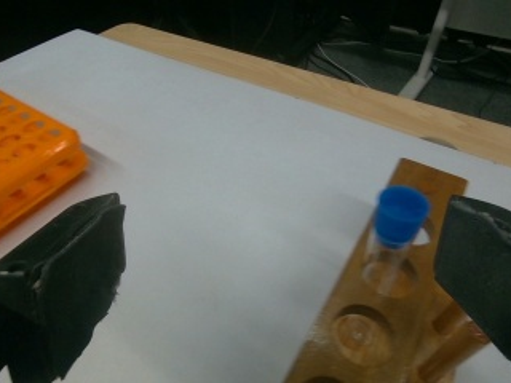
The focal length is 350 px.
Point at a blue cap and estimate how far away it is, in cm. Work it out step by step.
Pixel: (403, 209)
Opposite edges: (396, 246), (407, 187)
Size in the image = √((407 - 396)² + (246 - 187)²) = 60 px
True size ≈ 2.1 cm
Distance = focal length × true size / size in the image = 350 × 2.1 / 60 = 12.2 cm
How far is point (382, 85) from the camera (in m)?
1.559
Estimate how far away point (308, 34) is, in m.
1.694
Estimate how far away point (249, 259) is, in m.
0.248
